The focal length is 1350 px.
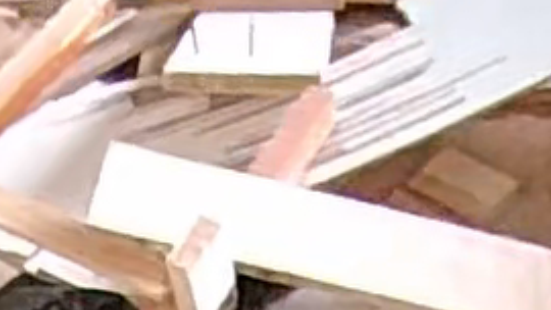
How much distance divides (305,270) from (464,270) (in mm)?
113

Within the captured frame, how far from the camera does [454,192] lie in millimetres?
1082

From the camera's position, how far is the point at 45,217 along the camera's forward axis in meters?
0.98

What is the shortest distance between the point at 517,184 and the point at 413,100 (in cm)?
11.8

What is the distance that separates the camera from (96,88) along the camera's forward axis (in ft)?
3.92

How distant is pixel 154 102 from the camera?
113.5 cm

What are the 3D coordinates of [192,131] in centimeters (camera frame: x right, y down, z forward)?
(-6.6, -1.9, 107.7)

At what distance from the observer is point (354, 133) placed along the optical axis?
1038mm

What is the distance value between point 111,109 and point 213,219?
0.28 m

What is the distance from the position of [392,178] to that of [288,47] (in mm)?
134

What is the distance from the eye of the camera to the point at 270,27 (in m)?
1.10

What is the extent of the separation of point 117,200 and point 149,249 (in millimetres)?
41

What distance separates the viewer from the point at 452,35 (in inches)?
42.78

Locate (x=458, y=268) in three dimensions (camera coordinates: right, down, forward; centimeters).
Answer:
(12.6, 7.8, 95.1)

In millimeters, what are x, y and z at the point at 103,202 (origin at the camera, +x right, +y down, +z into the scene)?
(-118, 33, 918)

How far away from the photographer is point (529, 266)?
958 millimetres

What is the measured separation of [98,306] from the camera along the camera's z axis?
0.92 meters

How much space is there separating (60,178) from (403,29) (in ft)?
1.01
